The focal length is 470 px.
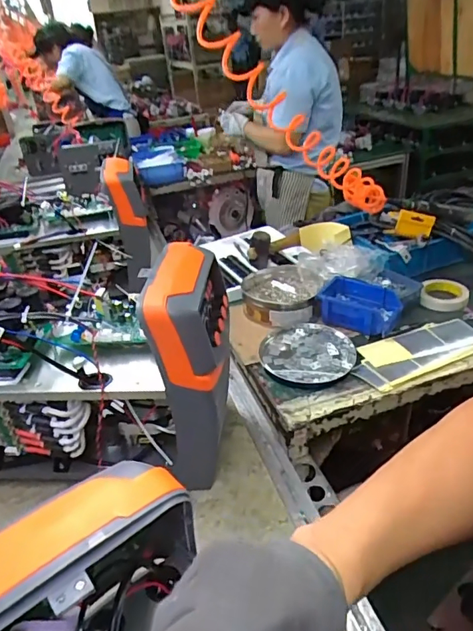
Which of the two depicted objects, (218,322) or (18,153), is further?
(18,153)

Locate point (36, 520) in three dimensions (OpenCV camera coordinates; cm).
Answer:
(-13.2, 13.5, 31.3)

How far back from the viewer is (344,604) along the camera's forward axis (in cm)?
29.1

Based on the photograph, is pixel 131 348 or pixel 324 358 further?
pixel 324 358

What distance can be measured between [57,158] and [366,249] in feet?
3.139

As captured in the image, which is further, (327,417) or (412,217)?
(412,217)

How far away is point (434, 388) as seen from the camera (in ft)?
2.891

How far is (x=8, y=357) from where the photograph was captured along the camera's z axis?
2.203 ft

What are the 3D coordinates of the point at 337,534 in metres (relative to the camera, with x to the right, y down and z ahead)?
(0.067, 0.145, 0.315)

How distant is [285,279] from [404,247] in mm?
305

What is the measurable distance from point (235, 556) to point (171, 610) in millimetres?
44

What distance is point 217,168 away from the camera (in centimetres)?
223.9

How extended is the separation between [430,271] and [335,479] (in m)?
0.576

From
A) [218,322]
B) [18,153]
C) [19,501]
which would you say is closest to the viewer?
[218,322]

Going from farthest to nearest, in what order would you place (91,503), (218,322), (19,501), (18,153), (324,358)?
(18,153) > (324,358) > (19,501) > (218,322) > (91,503)

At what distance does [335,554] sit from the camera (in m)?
0.304

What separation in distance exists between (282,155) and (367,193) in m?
0.579

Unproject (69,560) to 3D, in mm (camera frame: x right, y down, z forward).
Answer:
(-102, 149, 288)

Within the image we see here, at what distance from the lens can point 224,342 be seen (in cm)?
65.0

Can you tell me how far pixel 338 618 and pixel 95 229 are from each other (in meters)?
1.074

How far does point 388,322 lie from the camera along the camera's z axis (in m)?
1.003

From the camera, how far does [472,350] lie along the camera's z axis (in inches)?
37.28

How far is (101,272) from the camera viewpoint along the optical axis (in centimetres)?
126.5
